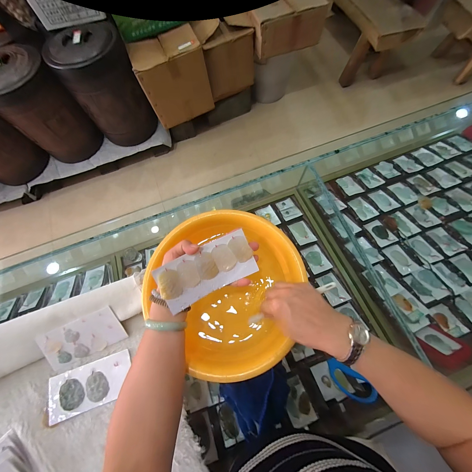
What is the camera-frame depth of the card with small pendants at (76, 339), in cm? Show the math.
Edge pixels: (44, 357), (121, 323)
Actual size parallel to the image plane: about 16.3 cm
Size in the image = sqrt((121 - 44)^2 + (357 - 323)^2) = 84 px
Focal length: about 210 px
Depth = focal length * actual size / size in the image = 210 * 16.3 / 84 = 40.8 cm
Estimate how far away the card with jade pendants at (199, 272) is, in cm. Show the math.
Edge pixels: (153, 294), (248, 244)
Actual size parallel to the image plane: about 17.3 cm
Size in the image = sqrt((248 - 153)^2 + (294 - 244)^2) = 107 px
Depth = focal length * actual size / size in the image = 210 * 17.3 / 107 = 34.0 cm
